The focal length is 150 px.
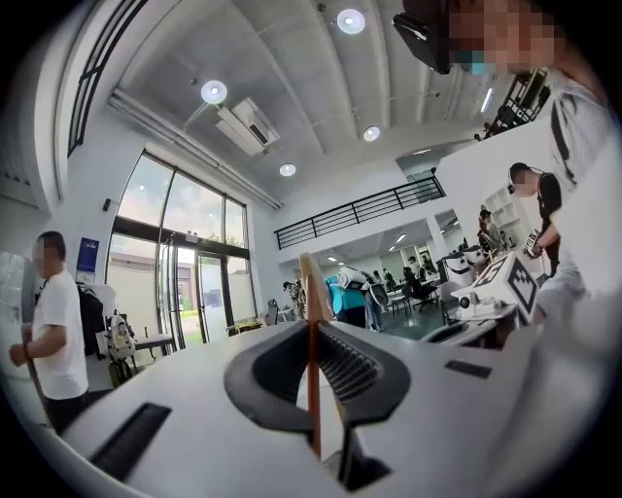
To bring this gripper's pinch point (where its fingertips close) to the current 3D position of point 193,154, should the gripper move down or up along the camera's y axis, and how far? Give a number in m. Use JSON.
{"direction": "up", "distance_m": 2.451}

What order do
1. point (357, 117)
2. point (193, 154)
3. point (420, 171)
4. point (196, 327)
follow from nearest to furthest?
point (196, 327), point (193, 154), point (357, 117), point (420, 171)

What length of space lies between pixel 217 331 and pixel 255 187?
444.6cm

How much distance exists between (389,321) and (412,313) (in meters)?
0.621

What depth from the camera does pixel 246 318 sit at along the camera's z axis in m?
3.607

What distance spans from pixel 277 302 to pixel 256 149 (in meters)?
4.794

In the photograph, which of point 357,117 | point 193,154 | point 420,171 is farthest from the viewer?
point 420,171

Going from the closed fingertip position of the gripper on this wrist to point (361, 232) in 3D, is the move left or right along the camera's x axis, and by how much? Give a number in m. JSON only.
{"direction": "right", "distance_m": 1.650}

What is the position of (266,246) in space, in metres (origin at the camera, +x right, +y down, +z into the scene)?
(-1.511, -0.089, 5.073)

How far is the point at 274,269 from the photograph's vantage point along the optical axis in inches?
198.61

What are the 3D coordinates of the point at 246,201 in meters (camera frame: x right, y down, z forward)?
(-2.244, -1.685, 4.854)

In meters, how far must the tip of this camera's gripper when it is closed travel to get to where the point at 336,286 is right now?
2.015

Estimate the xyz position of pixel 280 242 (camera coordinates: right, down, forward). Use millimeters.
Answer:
(-1149, -253, 5720)

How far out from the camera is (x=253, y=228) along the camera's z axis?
4646mm

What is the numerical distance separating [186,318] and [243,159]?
5.109 metres

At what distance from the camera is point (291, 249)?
531.4cm

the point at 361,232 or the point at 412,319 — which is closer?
the point at 412,319

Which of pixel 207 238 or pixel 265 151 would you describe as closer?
pixel 207 238

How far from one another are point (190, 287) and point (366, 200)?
5.564 meters

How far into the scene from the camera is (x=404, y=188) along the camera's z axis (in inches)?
171.41

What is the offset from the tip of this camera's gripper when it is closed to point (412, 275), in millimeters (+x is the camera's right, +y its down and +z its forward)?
(2603, 624, 3128)

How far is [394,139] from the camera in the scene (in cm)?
457.9

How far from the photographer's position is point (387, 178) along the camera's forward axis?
4.605 meters

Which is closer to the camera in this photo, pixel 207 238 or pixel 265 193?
pixel 207 238

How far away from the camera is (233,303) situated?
3.423 meters

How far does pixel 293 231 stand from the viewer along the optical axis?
18.224ft

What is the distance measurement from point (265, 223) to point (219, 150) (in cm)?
295.9
